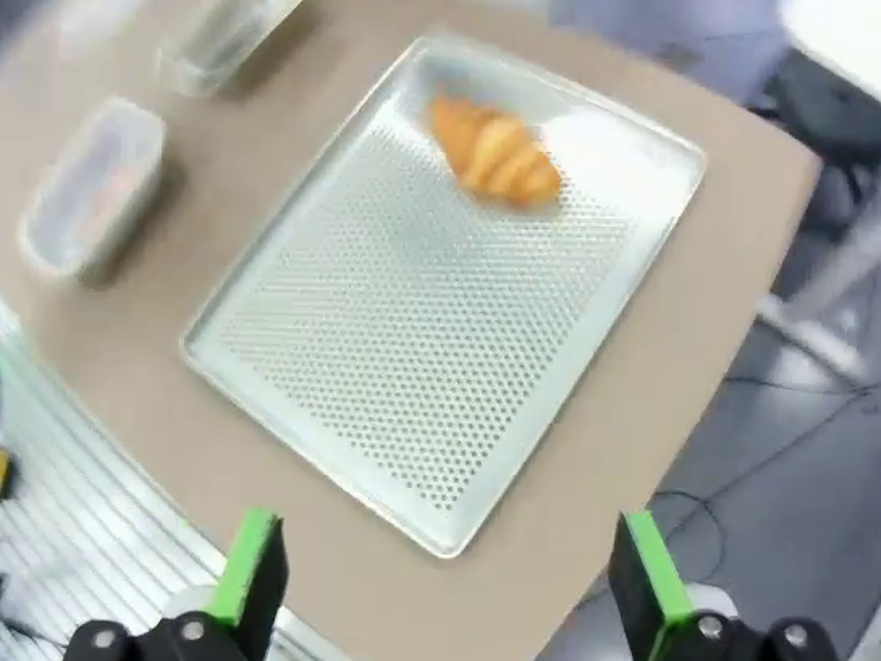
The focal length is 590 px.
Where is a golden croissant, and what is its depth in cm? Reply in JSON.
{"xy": [495, 149], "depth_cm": 45.3}
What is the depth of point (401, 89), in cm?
53.7
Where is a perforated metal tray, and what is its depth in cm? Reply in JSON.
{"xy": [413, 364], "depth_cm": 46.8}
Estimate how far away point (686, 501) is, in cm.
121.5
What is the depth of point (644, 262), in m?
0.458
